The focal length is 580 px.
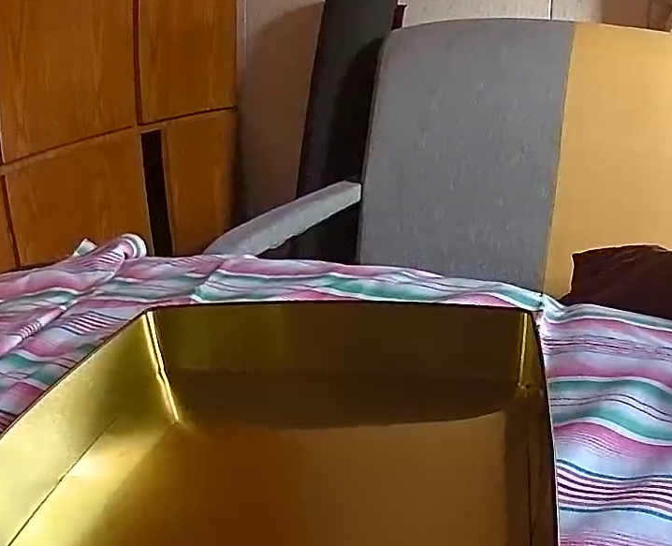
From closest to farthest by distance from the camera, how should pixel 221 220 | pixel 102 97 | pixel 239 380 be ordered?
pixel 239 380 < pixel 102 97 < pixel 221 220

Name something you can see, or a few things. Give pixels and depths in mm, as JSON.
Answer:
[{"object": "striped cloth", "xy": [661, 524], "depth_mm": 222}, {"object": "gold tin", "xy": [296, 534], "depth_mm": 252}]

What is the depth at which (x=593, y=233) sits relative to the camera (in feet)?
3.134

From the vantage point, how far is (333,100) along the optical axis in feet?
4.084

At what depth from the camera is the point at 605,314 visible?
0.473 m

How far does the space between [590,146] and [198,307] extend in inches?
31.58

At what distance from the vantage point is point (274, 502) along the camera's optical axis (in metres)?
0.275

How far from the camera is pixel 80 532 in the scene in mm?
267

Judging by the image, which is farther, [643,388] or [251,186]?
[251,186]

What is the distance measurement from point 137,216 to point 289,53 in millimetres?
575

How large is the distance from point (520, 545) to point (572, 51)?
0.979 meters

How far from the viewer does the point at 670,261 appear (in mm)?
520

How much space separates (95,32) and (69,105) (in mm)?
169

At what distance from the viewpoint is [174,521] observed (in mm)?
270

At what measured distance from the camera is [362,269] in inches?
23.18

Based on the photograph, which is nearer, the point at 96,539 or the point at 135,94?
the point at 96,539

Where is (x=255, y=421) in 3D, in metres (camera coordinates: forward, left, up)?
(0.347, 0.051, -0.089)

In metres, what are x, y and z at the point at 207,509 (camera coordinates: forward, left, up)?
(0.276, 0.070, -0.116)
